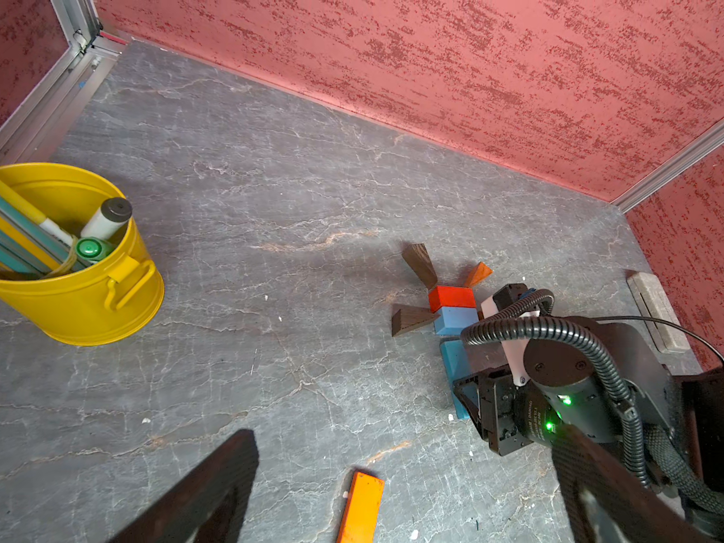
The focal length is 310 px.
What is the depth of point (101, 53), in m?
0.432
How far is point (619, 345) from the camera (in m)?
0.184
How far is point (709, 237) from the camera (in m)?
0.707
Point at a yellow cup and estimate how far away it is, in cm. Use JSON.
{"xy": [90, 306], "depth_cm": 22.6}
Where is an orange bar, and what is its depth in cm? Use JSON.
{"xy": [368, 487], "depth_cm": 29.3}
